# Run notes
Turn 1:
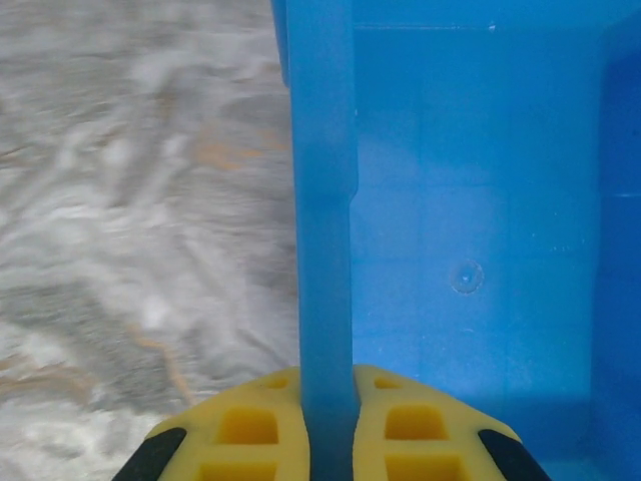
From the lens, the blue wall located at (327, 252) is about 6.7 cm away.
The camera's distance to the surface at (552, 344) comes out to 18.5 cm.
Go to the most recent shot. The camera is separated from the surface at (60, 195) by 17.2 cm.
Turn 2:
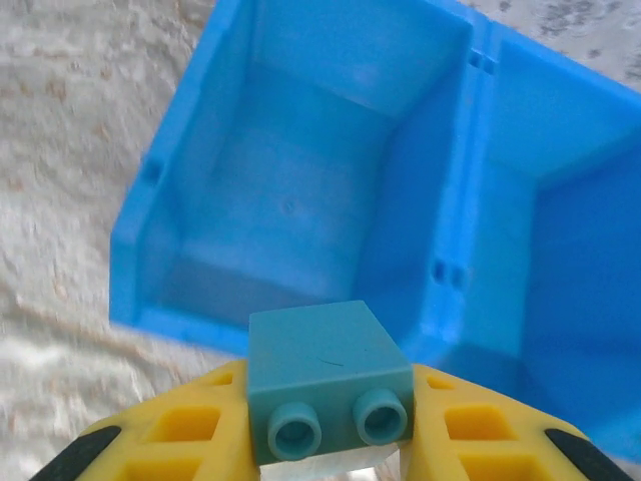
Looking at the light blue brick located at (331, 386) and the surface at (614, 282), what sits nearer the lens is the light blue brick located at (331, 386).
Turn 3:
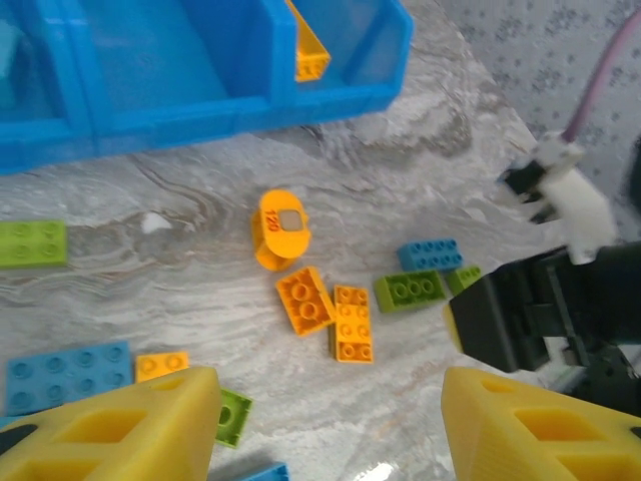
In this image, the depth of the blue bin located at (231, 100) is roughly 32.4 cm.
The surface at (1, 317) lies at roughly 24.6 cm from the camera.
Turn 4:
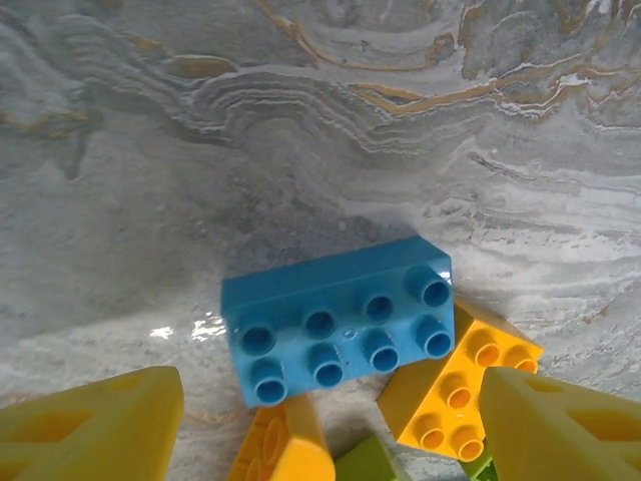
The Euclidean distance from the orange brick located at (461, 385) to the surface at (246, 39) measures 11.4 cm.
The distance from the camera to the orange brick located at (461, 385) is 11.9 cm.
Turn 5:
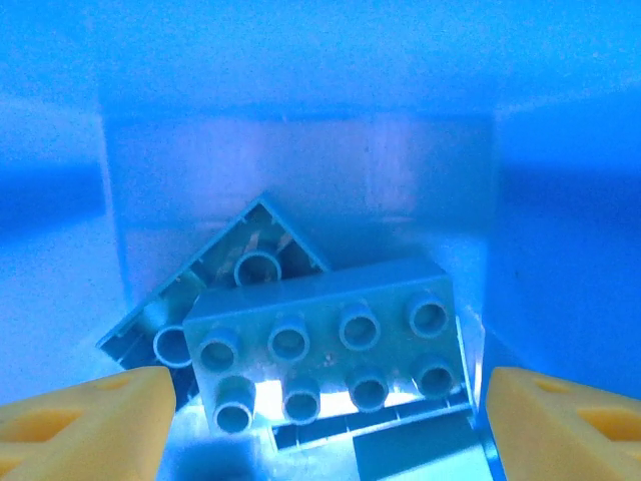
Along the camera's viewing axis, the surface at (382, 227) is 15.5 cm out.
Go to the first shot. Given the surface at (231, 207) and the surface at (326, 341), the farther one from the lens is the surface at (231, 207).
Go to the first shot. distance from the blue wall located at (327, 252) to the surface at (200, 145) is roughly 12.7 cm
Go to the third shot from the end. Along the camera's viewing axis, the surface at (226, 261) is 32.4 cm out.
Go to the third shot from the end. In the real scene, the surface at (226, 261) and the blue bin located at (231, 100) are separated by 13.3 cm, point to point.
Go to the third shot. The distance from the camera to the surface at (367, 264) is 38.1 cm.
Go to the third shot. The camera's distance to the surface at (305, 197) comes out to 38.4 cm.
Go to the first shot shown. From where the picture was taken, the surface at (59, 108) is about 16.9 cm away.
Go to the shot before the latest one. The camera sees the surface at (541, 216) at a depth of 13.3 cm.
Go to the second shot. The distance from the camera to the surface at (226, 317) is 26.6 cm.
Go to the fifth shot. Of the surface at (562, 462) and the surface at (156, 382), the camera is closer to the surface at (562, 462).
